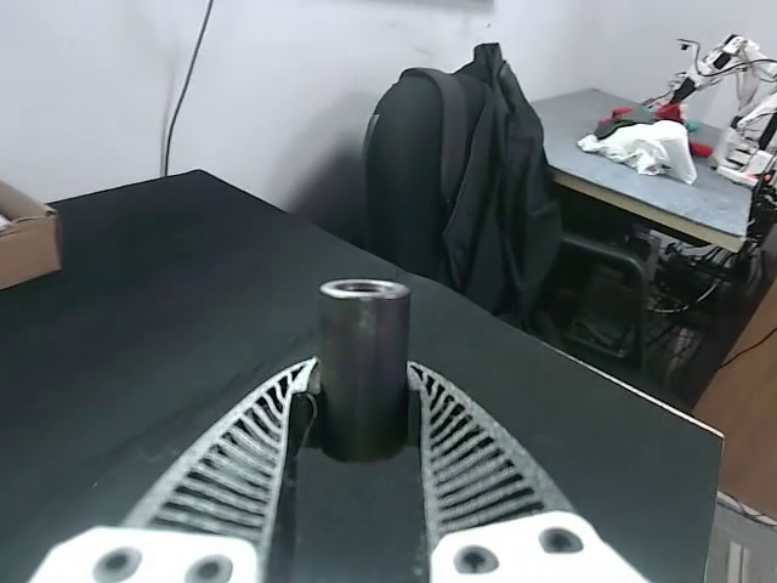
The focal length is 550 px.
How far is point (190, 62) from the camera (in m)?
0.59
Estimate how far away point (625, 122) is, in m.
1.21
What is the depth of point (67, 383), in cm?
34.6
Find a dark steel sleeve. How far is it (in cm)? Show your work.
Position in the image: (362, 312)
Edges: (319, 369), (405, 371)
Span in the image = sqrt((405 - 319)^2 + (371 - 369)^2) = 86 px
True span: about 1.9 cm
Depth = focal length * true span / span in the image = 550 * 1.9 / 86 = 12.2 cm
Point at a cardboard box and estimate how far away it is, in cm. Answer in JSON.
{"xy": [28, 230], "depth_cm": 40.1}
